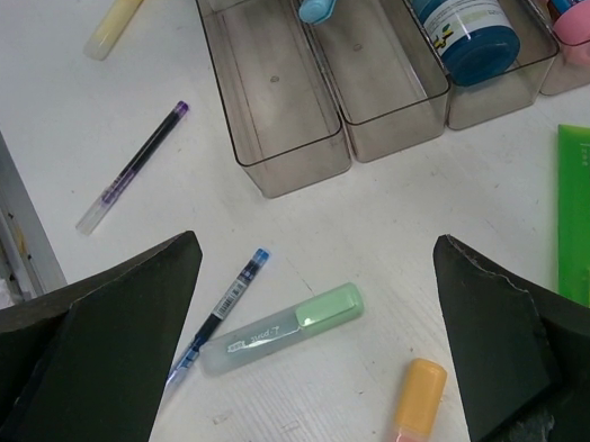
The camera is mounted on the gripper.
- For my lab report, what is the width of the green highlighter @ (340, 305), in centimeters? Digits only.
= 2.3
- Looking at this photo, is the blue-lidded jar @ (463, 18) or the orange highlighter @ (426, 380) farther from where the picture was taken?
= blue-lidded jar
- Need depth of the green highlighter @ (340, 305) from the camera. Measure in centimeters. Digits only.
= 30.1
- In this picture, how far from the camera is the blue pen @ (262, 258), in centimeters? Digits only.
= 33.3
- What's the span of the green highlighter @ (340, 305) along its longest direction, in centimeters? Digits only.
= 12.0
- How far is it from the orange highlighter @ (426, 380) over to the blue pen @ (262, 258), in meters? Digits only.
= 0.143
